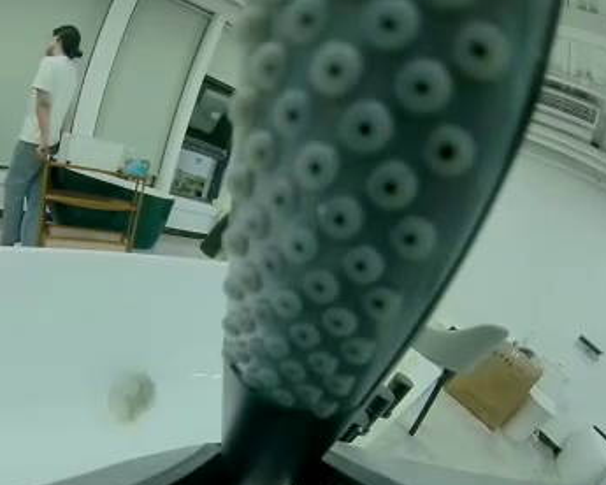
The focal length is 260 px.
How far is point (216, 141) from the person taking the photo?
3199mm

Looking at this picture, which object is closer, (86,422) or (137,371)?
(86,422)

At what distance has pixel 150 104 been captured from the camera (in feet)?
8.121

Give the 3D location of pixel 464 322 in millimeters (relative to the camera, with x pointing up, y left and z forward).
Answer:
(-787, -1828, 2735)

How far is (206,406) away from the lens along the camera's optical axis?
0.755 metres

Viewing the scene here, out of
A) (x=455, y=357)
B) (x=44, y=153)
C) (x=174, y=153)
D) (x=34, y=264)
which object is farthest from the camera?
(x=174, y=153)

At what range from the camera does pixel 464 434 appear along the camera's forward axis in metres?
1.594

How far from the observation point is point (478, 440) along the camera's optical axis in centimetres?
162.2

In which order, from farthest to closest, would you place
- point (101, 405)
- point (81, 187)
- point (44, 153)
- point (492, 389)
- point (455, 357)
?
point (492, 389) → point (81, 187) → point (44, 153) → point (455, 357) → point (101, 405)

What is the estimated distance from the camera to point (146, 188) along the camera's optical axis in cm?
224.9

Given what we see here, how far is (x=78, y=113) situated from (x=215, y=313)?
8.069ft

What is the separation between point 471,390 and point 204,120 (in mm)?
3862

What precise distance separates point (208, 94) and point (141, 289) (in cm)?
293.1

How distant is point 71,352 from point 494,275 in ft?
11.400

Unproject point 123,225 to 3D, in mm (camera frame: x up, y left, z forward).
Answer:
(211, 1458, 1939)

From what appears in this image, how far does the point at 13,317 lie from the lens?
406 millimetres

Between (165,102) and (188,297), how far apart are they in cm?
267.1

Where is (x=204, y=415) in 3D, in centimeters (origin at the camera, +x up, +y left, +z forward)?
(-57.5, 32.3, 72.0)

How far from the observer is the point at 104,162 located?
1478 mm

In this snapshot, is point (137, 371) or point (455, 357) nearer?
point (137, 371)

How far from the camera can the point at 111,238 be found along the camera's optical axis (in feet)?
5.761

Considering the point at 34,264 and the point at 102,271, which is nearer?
the point at 34,264

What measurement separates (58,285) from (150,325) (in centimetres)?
30.1
